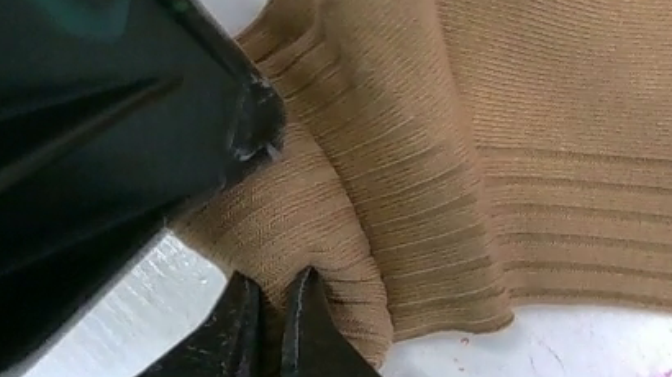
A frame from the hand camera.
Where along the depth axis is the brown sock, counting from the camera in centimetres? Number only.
14.4
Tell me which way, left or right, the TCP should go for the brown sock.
right
